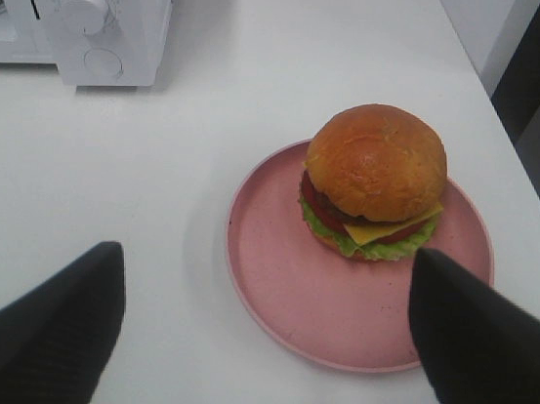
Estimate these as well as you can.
> Left or right: where is the pink plate at pixel (282,278) relative to the jaws?
right
> Sideways adjustment for the burger at pixel (374,176), in inches?
2.9 inches right
> What is the distance between the camera and the burger at pixel (374,176), in inches?
13.2 inches
> Along the direction of approach, how far does the pink plate at pixel (282,278) lie ahead of the tips, in inches?
8.2 inches
